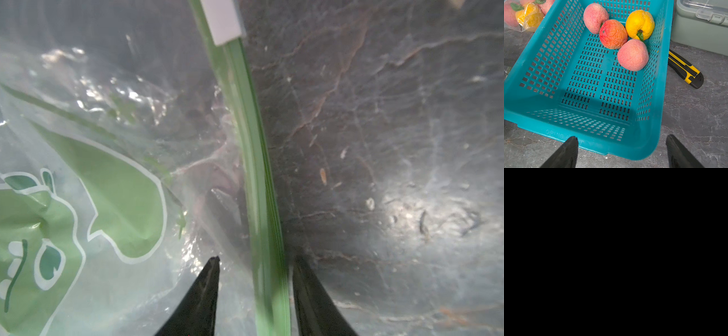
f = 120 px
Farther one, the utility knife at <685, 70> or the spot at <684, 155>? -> The utility knife at <685, 70> sits farther back.
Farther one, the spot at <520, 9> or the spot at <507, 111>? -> The spot at <520, 9> sits farther back.
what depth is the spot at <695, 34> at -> 10.4 inches, roughly.
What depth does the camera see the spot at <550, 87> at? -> Somewhere near 11.0 inches.
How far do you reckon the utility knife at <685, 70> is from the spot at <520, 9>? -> Close to 18.8 inches.
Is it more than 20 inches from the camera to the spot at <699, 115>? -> no
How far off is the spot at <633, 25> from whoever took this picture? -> 11.2 inches.
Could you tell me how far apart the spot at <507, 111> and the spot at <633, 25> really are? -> About 11.5 inches, straight-line.
